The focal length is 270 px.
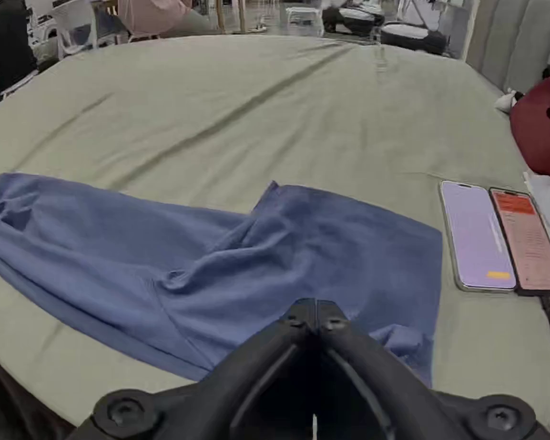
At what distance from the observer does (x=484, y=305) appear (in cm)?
19.2

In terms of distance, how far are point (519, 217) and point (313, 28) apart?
3.966 meters

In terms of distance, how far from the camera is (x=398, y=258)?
22.9cm

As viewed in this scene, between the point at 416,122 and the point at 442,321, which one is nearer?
the point at 442,321

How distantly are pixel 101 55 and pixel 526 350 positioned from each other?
145.2cm

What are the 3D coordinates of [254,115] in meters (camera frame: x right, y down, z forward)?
(-0.036, -0.168, 0.418)

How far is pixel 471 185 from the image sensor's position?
11.34 inches

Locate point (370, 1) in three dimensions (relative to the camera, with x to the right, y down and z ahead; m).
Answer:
(1.260, -3.122, 2.850)

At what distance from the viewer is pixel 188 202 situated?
293 mm

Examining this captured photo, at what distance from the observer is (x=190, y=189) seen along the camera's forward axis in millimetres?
306

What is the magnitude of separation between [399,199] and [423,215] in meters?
0.034

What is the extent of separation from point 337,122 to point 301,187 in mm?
173

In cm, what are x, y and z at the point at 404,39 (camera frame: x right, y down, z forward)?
(123.7, -177.5, 204.5)

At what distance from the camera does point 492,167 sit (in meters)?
0.313

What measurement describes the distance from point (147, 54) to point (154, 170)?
725mm

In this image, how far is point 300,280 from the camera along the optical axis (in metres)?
0.211

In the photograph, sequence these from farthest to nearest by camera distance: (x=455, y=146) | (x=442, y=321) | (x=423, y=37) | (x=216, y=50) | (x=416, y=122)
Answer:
(x=423, y=37), (x=216, y=50), (x=416, y=122), (x=455, y=146), (x=442, y=321)

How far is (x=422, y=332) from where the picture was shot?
0.605 feet

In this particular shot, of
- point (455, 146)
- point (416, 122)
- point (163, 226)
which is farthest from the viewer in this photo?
point (416, 122)

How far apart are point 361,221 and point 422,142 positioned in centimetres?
21.1

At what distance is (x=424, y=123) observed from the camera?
398 mm

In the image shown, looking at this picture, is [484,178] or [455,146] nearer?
[484,178]

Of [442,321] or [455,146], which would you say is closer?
[442,321]
